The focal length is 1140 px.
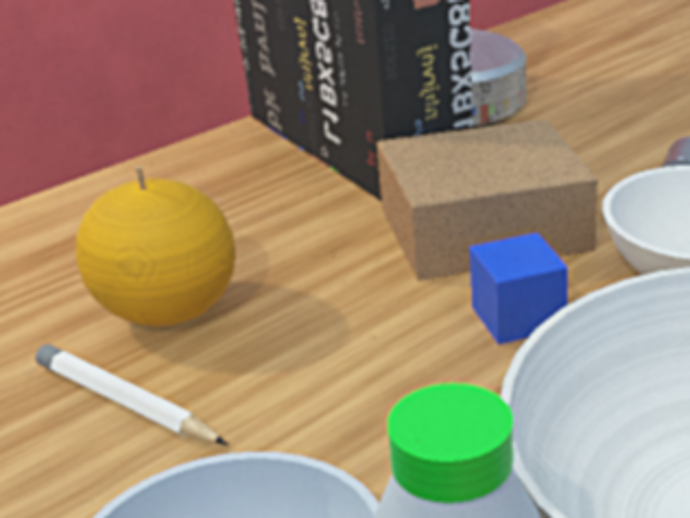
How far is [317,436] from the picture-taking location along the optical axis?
0.455m

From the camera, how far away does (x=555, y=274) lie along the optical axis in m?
0.487

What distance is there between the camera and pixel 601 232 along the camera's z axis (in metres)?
0.576

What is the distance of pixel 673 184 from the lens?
0.559 meters

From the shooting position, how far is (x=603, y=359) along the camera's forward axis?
1.379ft

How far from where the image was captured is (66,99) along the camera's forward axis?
859 mm
